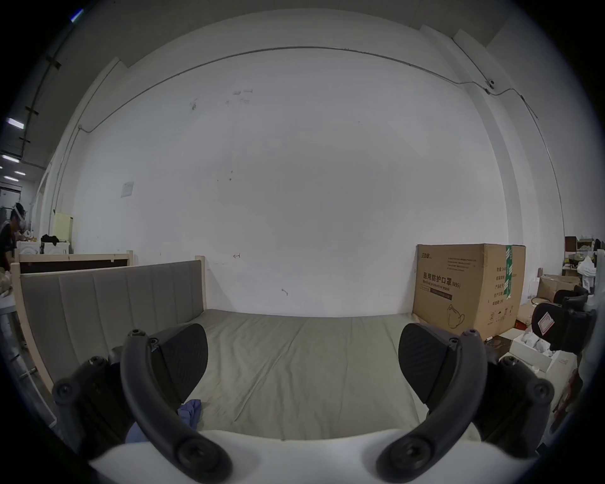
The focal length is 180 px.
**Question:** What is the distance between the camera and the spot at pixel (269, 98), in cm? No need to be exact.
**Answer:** 119 centimeters.

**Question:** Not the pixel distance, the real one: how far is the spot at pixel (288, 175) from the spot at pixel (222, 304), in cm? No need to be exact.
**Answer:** 102 centimeters.

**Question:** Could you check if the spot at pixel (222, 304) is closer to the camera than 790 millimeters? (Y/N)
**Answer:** N.

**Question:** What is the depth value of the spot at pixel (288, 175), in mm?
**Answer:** 1161 millimeters.

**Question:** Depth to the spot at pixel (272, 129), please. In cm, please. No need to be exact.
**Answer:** 117 centimeters.

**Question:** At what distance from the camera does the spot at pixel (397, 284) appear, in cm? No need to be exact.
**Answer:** 112 centimeters.

